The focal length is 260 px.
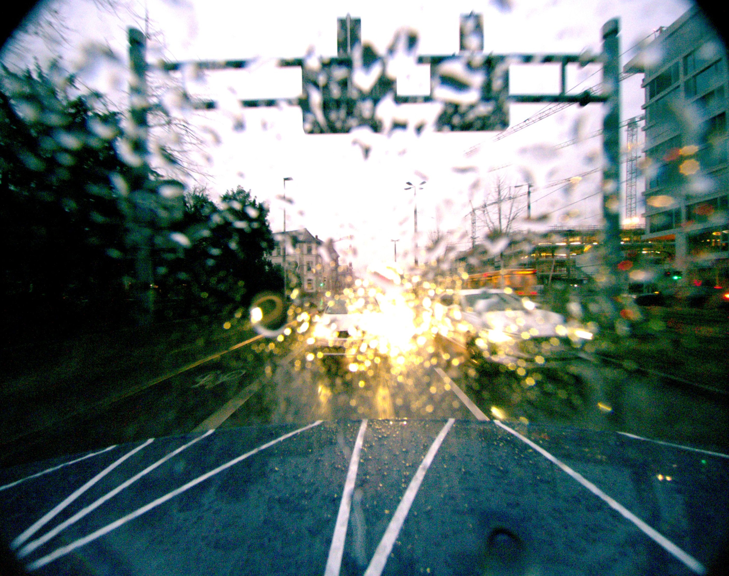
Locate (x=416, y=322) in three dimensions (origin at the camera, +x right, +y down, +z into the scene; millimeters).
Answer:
(2113, 1317, 10719)

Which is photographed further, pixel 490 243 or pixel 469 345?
pixel 490 243

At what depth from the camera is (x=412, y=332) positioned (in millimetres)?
9426

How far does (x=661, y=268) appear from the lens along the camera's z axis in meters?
51.5

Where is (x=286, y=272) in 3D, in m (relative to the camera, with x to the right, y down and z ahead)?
(-6.00, -1.39, 19.37)

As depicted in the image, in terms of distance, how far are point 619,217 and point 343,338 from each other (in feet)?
22.2

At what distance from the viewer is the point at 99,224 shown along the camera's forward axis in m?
9.11

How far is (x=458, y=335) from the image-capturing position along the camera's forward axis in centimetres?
549

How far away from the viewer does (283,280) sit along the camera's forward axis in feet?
63.1

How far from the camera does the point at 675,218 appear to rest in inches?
1298

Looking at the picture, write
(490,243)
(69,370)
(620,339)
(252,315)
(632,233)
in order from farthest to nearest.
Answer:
(632,233), (490,243), (252,315), (620,339), (69,370)

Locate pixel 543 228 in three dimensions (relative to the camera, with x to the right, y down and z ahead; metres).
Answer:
(45.82, -16.00, 65.99)

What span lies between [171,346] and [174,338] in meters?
0.21

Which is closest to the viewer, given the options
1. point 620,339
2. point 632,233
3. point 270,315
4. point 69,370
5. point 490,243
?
point 69,370

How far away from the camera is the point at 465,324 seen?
551 centimetres

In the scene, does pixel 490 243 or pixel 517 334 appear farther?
pixel 490 243

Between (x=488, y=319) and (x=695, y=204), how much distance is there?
46.4 metres

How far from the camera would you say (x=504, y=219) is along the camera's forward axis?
11157mm

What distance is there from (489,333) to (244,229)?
12321 mm

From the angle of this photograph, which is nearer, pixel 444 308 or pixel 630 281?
pixel 444 308

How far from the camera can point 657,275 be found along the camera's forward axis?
169 ft

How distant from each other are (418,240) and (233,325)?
21.7m

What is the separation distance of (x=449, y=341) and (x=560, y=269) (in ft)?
255
